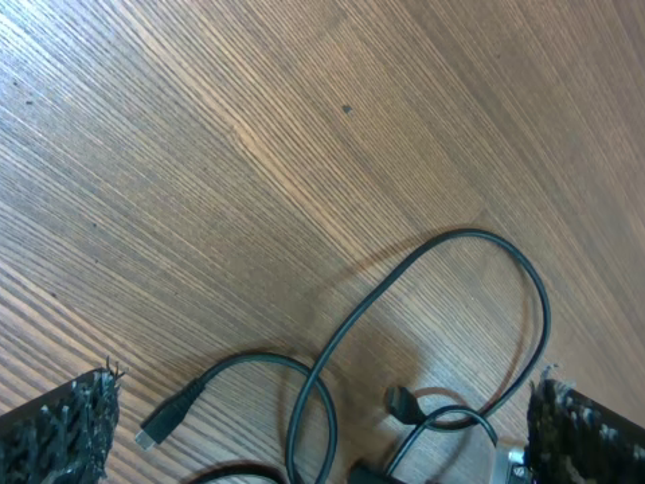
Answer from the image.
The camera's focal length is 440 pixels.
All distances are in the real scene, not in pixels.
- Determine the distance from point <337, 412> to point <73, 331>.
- about 177 mm
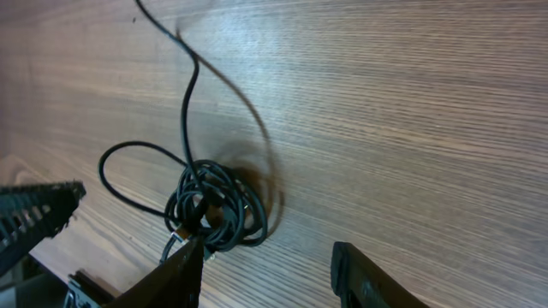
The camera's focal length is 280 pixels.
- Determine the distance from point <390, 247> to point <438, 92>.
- about 130 mm
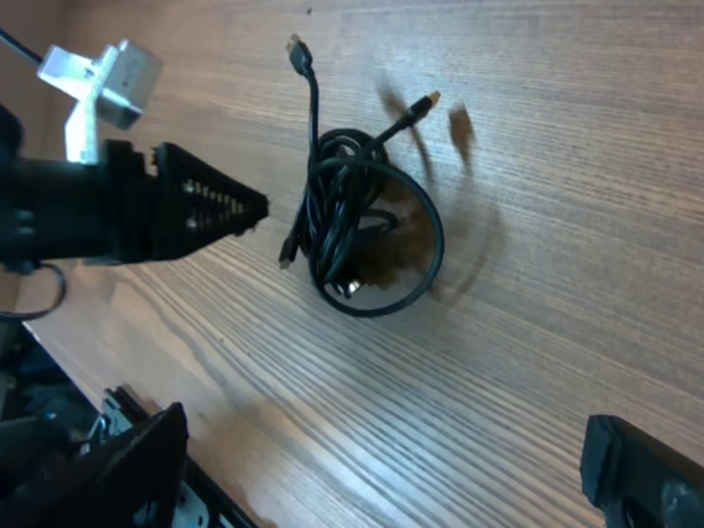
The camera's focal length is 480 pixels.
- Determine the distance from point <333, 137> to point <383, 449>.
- about 234 mm
